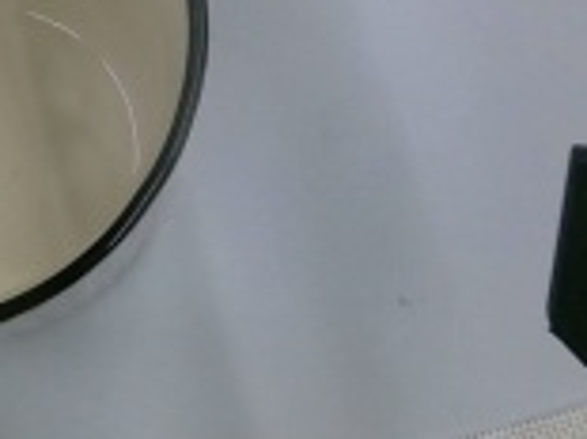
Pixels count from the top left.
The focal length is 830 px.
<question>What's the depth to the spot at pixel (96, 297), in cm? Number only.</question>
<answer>20.1</answer>
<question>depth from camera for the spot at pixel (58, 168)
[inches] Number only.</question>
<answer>8.0</answer>
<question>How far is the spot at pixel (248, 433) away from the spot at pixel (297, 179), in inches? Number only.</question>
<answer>2.5</answer>
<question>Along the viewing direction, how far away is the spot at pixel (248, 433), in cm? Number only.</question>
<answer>20.4</answer>
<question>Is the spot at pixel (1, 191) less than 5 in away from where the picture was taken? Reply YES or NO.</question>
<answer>NO</answer>
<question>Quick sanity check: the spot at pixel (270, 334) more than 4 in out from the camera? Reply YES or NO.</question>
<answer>YES</answer>
